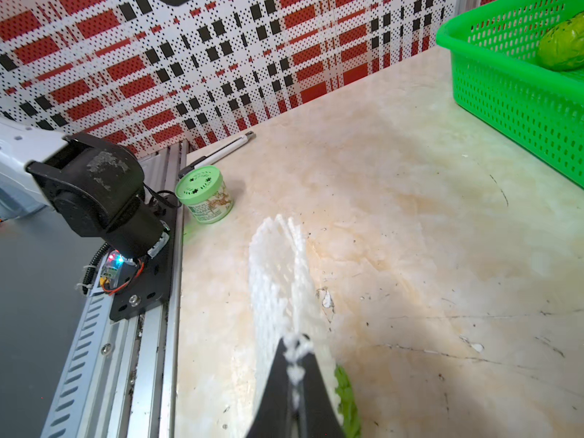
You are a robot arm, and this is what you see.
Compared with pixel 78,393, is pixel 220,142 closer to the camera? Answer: Nope.
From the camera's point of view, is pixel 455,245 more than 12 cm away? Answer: Yep.
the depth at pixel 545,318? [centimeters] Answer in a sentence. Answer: As far as I can tell, pixel 545,318 is 18.8 cm from the camera.
